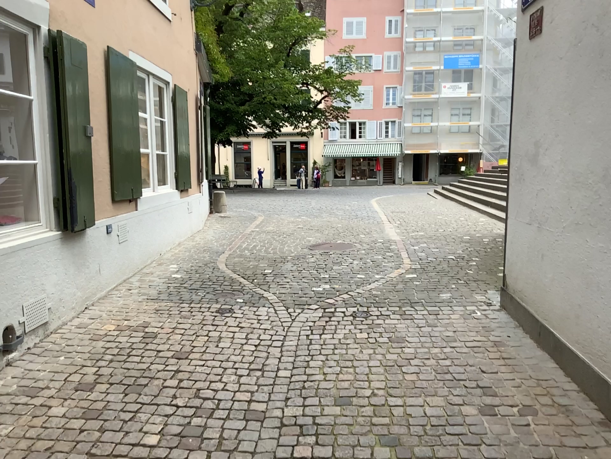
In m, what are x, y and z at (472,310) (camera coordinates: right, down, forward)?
(1.51, 0.71, 4.47)

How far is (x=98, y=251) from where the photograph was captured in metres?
4.50

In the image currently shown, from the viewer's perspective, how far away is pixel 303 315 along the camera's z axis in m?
4.48

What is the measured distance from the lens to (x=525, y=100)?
3818 millimetres

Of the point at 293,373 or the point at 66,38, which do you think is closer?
the point at 293,373

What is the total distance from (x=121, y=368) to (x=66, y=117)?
6.34 ft

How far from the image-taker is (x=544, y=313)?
3.48 metres

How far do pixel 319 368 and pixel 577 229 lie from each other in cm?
180

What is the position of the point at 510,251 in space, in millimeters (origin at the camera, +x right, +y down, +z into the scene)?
(1667, 169, 4031)

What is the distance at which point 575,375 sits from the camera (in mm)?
2945

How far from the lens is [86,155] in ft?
13.6

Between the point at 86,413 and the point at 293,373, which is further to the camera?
the point at 293,373

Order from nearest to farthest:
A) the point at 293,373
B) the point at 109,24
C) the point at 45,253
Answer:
the point at 293,373 < the point at 45,253 < the point at 109,24

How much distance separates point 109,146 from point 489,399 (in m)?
3.96

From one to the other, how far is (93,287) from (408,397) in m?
2.86

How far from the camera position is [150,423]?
8.76 feet

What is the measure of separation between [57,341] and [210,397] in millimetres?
1461

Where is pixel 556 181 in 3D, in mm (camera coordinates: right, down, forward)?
(1676, -315, 3334)

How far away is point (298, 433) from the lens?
2.60 metres

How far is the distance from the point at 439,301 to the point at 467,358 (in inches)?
53.3

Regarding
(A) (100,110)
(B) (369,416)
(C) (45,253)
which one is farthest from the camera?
(A) (100,110)

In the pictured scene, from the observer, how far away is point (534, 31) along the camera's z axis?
364 centimetres
